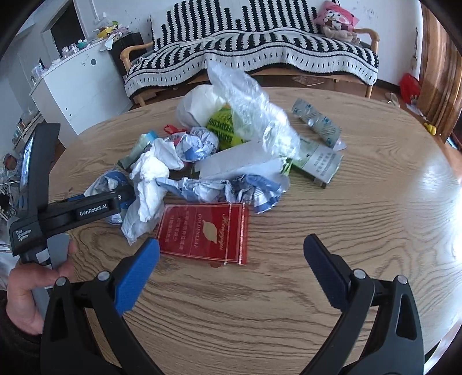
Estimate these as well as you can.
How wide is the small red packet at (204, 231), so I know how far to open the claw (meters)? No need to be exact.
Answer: Best guess: 0.05 m.
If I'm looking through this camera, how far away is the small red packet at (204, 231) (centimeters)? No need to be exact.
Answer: The small red packet at (204, 231) sits about 15 cm away.
